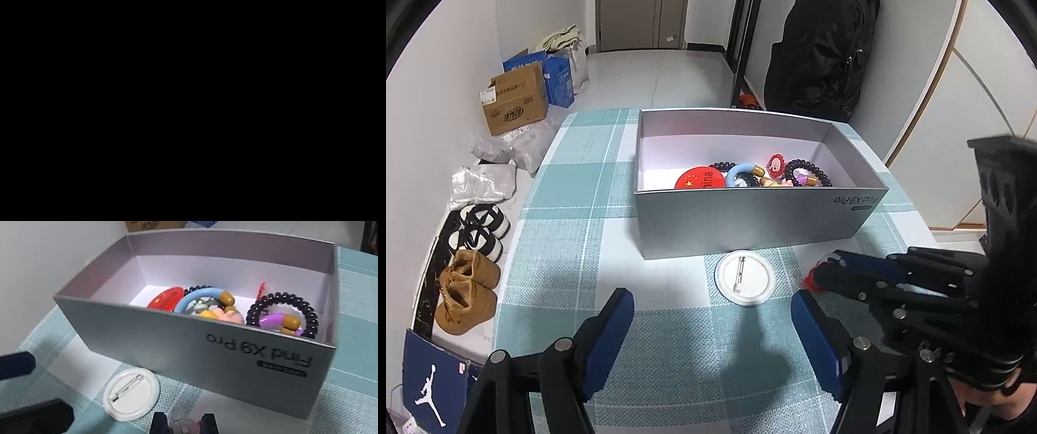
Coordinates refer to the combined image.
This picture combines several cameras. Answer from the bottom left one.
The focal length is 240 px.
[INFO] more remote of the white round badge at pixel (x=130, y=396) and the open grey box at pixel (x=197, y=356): the white round badge
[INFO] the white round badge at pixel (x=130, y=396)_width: 4 cm
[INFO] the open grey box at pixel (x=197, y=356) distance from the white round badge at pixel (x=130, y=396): 6 cm
